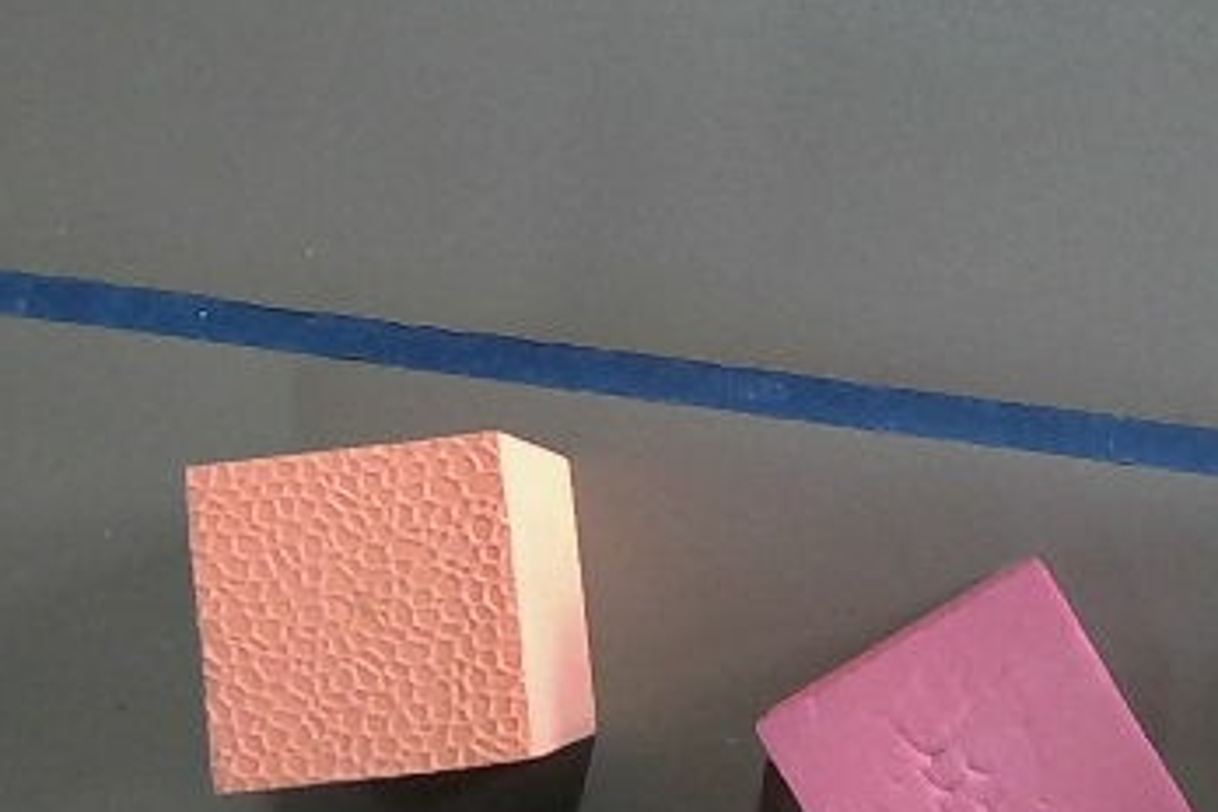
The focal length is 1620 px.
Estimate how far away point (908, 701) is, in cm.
28.9
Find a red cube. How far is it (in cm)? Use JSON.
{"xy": [988, 792], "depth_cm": 28.7}
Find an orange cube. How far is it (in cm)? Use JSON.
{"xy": [386, 610], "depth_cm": 29.2}
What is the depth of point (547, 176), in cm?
35.5
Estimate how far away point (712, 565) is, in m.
0.350
